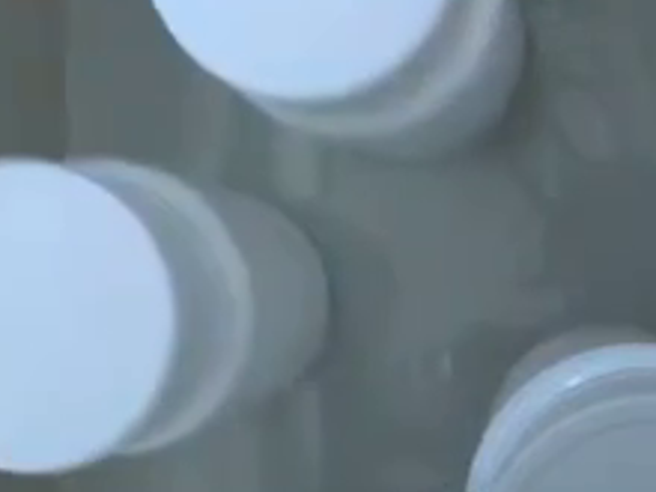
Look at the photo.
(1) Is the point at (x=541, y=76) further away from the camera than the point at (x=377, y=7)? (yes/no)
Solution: Yes.
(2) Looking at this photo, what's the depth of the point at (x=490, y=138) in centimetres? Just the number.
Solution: 18.0
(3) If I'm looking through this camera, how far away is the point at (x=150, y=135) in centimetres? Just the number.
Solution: 19.8
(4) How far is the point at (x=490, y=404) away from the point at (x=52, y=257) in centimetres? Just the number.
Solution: 9.1
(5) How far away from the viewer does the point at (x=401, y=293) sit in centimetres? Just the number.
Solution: 18.4
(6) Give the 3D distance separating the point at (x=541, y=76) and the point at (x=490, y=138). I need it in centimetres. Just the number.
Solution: 1.5
